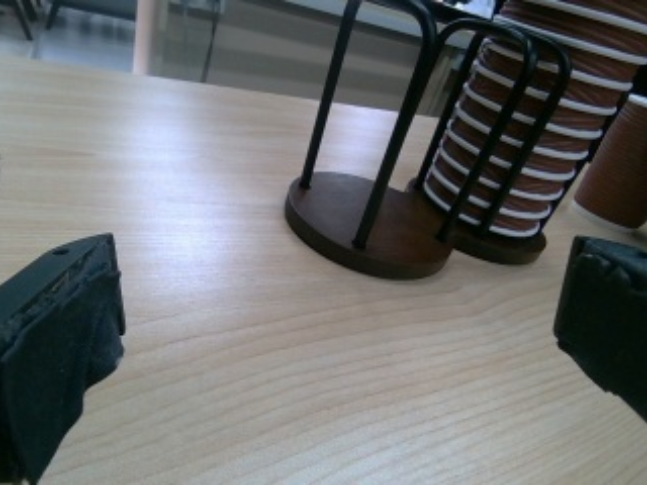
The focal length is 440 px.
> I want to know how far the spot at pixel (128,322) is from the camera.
16.5 centimeters
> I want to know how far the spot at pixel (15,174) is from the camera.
22.2 centimeters
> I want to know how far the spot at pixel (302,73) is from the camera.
164.6 centimeters
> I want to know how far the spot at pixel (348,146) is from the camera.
42.1 centimeters
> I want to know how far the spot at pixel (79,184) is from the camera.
23.2 centimeters
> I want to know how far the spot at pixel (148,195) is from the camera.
24.5 centimeters
